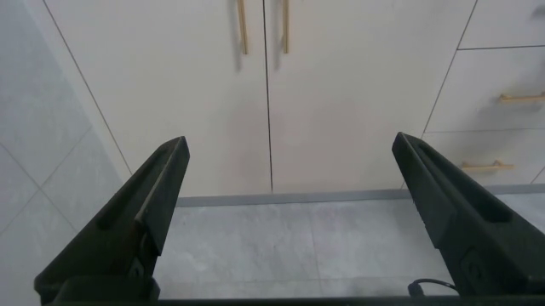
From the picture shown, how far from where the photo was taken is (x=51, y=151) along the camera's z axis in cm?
56.5

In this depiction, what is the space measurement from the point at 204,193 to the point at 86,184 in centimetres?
32.6

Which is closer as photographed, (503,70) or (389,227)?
(503,70)

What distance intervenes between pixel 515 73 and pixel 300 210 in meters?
0.704

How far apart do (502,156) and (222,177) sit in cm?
86.0

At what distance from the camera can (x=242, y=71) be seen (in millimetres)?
619

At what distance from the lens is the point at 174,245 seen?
898 mm

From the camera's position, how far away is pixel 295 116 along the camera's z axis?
2.302 ft

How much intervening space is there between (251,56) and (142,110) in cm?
30.2

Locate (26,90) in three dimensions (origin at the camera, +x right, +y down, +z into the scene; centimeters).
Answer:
(-46.2, -12.5, 51.2)

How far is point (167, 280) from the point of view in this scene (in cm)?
80.1

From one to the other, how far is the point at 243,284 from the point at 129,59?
648mm

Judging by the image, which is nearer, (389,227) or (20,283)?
(20,283)

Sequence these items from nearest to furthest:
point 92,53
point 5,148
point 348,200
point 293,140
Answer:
1. point 5,148
2. point 92,53
3. point 293,140
4. point 348,200

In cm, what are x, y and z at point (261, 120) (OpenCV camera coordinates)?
(-2.8, -9.3, 70.6)

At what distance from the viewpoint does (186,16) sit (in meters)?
0.538

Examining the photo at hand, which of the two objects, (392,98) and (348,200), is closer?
(392,98)

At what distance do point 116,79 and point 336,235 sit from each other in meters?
0.763

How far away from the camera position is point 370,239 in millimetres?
881

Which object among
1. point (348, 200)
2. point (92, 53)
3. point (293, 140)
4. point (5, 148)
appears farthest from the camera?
point (348, 200)

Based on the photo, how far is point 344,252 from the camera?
0.852m

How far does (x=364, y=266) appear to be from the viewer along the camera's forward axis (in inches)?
32.09

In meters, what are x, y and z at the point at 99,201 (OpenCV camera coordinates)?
(-0.452, 0.117, 0.715)
